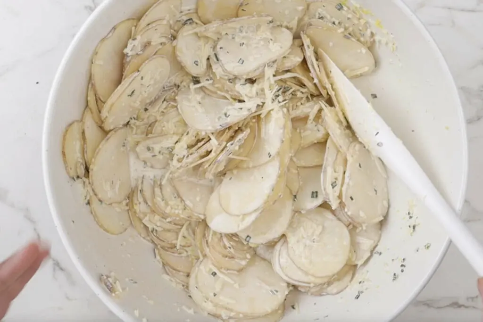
Operator: Find the depth of the sliced potato at pixel (244, 287). Use cm.
Robot: 55.5 centimeters
Operator: Could you estimate how far the spot at pixel (458, 173) is from the camera? Use cm.
Robot: 50.1 centimeters
Operator: Depth estimate for the thin potato round at pixel (365, 186), please. Use cm.
Robot: 54.8 centimeters
Operator: The thin potato round at pixel (365, 186) to the sliced potato at pixel (244, 287), how far? Use cm.
Robot: 13.0 centimeters
